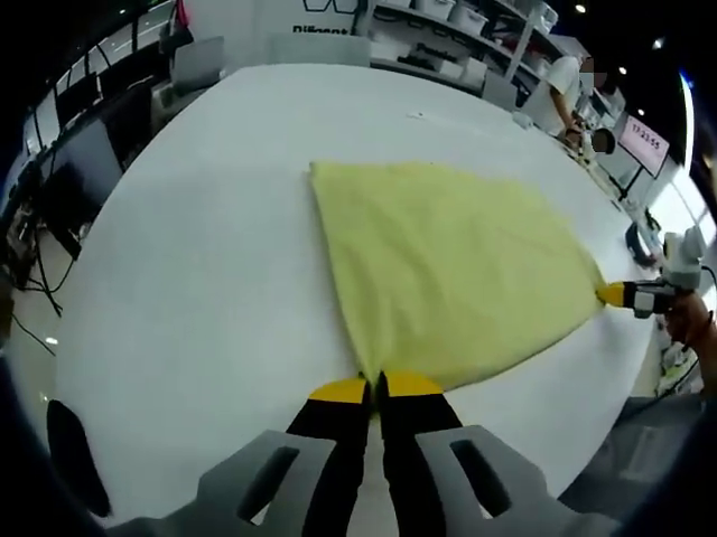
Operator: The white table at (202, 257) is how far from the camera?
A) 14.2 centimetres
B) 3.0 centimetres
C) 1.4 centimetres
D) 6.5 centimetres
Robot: A)
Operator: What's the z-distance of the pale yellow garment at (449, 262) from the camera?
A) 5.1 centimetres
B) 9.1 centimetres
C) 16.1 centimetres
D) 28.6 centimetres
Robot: C)
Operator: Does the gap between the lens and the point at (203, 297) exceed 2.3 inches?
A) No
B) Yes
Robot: B)
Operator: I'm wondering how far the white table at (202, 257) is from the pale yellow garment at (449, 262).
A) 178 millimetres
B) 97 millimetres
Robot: A)
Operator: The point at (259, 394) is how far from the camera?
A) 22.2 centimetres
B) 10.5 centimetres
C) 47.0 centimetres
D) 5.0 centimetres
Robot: B)
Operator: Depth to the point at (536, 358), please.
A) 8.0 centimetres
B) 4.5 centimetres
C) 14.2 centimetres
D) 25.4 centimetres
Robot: C)
